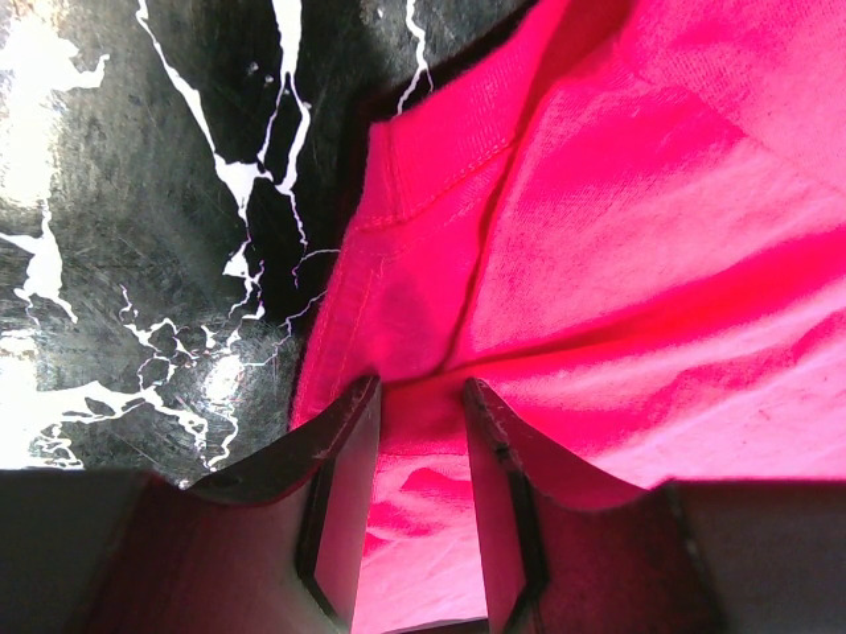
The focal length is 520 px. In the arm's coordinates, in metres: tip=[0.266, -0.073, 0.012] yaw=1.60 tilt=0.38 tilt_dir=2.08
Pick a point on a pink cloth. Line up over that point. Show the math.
Pink cloth: pixel (598, 230)
Where the gripper would land: (418, 388)
Gap right in the image ≈ 0.046 m
Gap up in the image ≈ 0.046 m
Image right, in the arm's axes = (cos(yaw), sin(yaw)) = (cos(1.60), sin(1.60)) = (-0.029, 1.000)
Image up, in the arm's axes = (-sin(yaw), cos(yaw)) = (-1.000, -0.029)
Move = gap right × image right + gap up × image up = 0.046 × (-0.029, 1.000) + 0.046 × (-1.000, -0.029) = (-0.047, 0.045) m
Goal = tip + move = (0.266, -0.073) + (-0.047, 0.045) = (0.219, -0.028) m
Distance to move = √((-0.047)² + 0.045²) = 0.065 m
Lined up before moving (within 0.02 m)? 0.065 ≥ 0.02, so no
